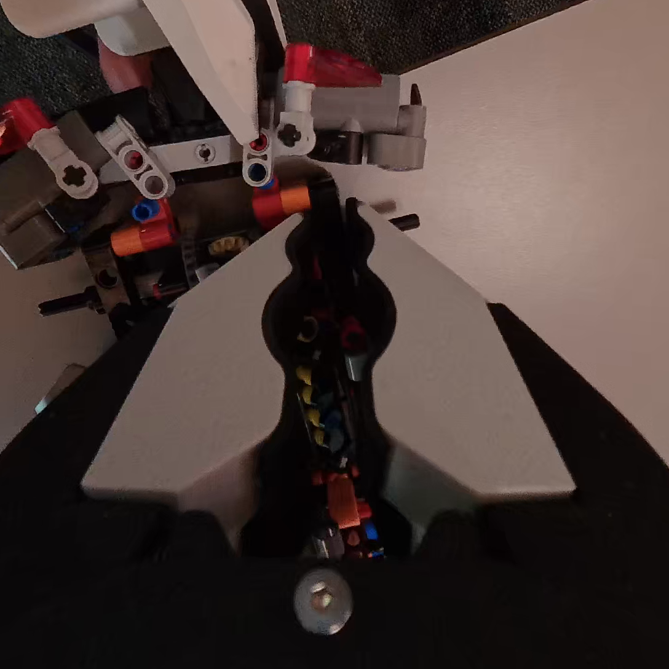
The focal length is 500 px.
- Where along the depth axis is the white table at 633,147, counting from the camera? Answer in a sentence.
- Looking through the camera, the white table at 633,147 is about 0.159 meters away.
- What depth does the camera see point 237,59 at? Answer in a sentence.
- Relative to the camera, point 237,59 sits at a depth of 0.109 meters.
- Ranking point 27,434 and point 604,111 by distance from the camera, which comes out farther? Answer in a sentence.
- For point 27,434 versus point 604,111, the deeper object is point 604,111.
- If you measured straight from the white table at 633,147 to point 212,113 with a ruler, what would you get? Answer in a sentence.
- distance from the white table at 633,147 to point 212,113 is roughly 0.138 meters
- Please give distance of point 604,111 from point 27,434. Answer in a sentence.
- The real-world distance between point 604,111 and point 27,434 is approximately 0.177 meters.
- Give the depth of point 212,113 relative to the camera. Answer in a sentence.
- Point 212,113 sits 0.123 meters from the camera.
- I want to know how far point 430,324 is from the camera. Answer in a sentence.
- From the lens, point 430,324 is about 0.091 meters away.
